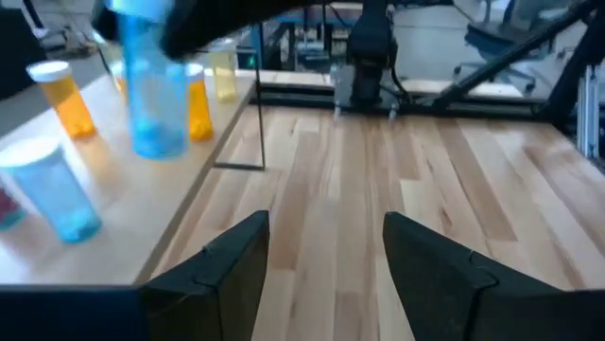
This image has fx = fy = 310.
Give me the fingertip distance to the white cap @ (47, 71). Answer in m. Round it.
0.27

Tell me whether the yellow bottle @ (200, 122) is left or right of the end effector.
left

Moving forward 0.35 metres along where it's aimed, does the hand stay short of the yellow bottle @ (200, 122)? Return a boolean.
False

